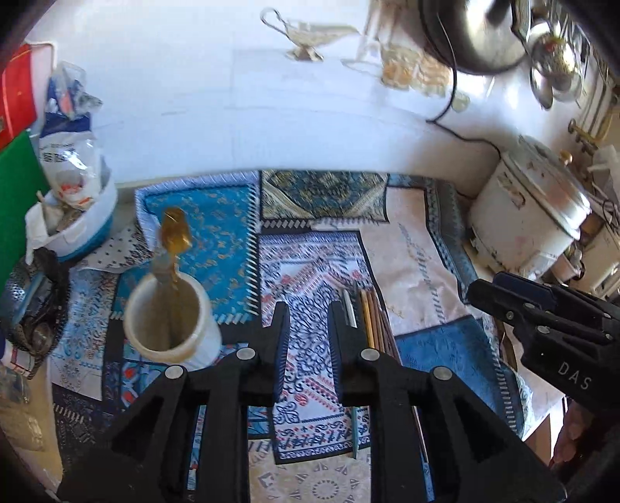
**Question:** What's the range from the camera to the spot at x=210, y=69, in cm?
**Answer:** Around 23.8 cm

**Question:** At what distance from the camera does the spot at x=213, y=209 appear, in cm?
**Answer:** Around 39.1 cm

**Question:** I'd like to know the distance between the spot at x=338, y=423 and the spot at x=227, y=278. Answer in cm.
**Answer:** Around 23.8 cm

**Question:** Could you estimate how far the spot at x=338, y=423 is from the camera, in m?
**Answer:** Around 0.220 m

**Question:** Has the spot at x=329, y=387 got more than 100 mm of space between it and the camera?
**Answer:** Yes

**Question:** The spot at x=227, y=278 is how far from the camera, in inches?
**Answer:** Around 12.4 in

